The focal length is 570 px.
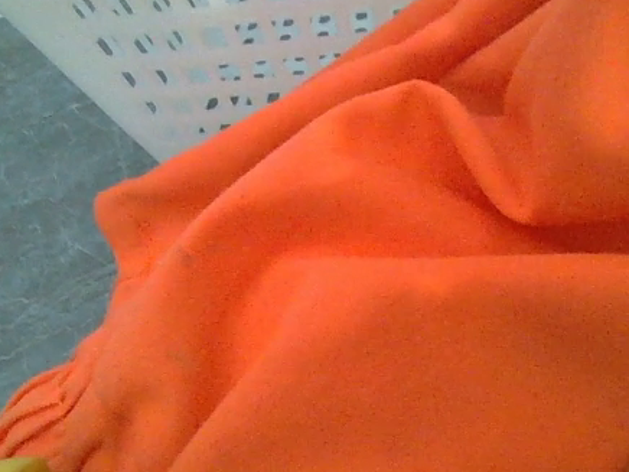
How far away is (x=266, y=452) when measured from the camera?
0.083 metres

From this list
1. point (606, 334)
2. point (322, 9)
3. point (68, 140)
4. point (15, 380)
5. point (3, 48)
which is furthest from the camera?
point (3, 48)

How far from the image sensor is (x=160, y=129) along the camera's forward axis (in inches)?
8.14

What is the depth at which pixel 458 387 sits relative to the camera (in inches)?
3.29

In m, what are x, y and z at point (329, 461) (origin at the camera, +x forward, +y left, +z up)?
(0.082, -0.002, -0.034)

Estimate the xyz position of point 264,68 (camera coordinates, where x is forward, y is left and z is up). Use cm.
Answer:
(17.1, 1.5, 4.9)

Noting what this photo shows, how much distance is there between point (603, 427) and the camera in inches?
3.27

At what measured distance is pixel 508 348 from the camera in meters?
0.084

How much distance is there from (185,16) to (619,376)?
130mm

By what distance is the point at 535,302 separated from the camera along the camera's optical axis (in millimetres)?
82

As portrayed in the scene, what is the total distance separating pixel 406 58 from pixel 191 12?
60 millimetres

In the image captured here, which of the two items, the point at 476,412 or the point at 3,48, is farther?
the point at 3,48

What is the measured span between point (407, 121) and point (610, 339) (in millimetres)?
53

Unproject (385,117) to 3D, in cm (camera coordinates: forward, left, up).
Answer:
(10.8, -1.4, 2.2)

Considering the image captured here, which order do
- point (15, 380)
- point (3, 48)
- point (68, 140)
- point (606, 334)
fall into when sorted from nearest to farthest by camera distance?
point (606, 334), point (15, 380), point (68, 140), point (3, 48)

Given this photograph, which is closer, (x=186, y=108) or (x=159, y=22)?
(x=159, y=22)

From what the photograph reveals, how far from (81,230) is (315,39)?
131mm

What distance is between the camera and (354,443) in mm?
83

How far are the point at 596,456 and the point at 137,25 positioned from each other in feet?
0.479

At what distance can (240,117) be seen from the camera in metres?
0.196

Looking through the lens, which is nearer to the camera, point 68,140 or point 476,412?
point 476,412

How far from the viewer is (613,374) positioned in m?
0.082

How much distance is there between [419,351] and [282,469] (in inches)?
1.07
